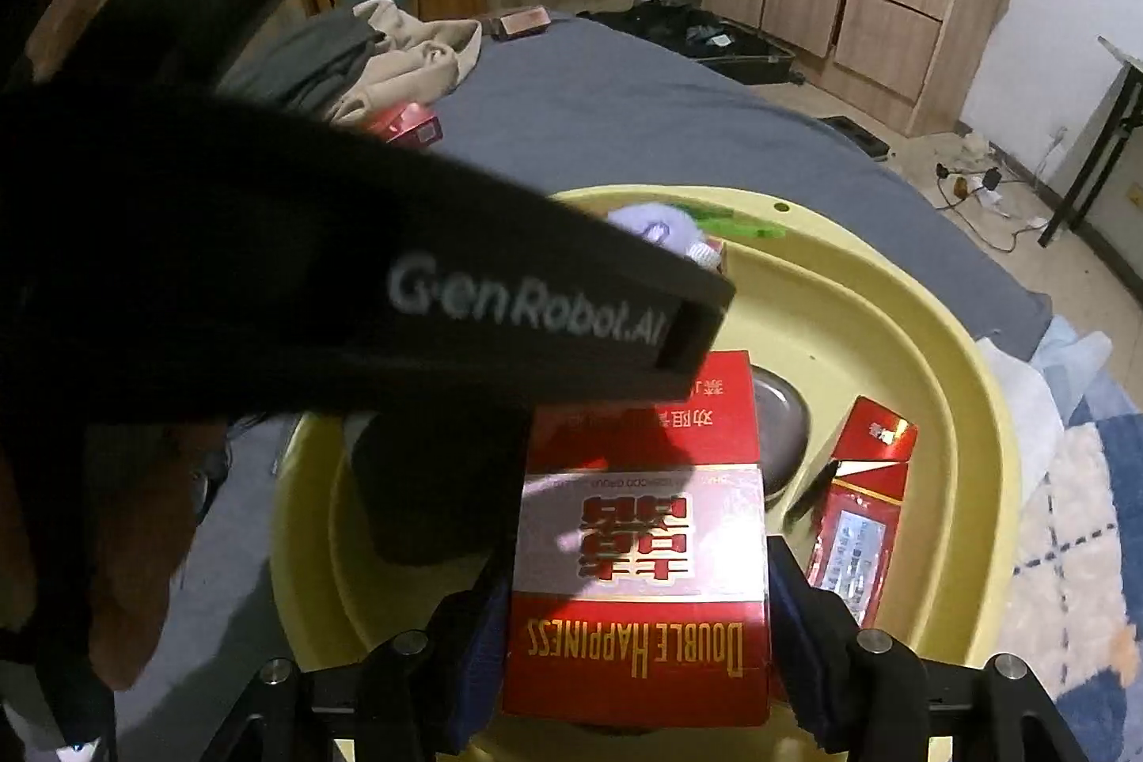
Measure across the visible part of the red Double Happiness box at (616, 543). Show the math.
Actual span ~ 5.4 cm
Edge pixels: (517, 546), (765, 539)
Span in pixels = sqrt((765 - 517)**2 + (546 - 539)**2) = 248 px
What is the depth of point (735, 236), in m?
0.21
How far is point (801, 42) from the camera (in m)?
1.22
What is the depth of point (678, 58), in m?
0.36
